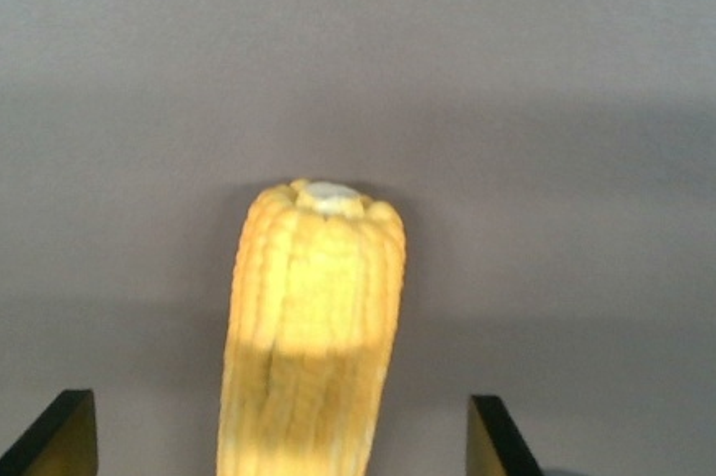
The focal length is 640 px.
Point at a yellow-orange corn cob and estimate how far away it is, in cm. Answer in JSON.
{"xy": [319, 265], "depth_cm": 17.6}
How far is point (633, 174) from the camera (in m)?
0.21
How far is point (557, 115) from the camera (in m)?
0.20
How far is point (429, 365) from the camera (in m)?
0.22
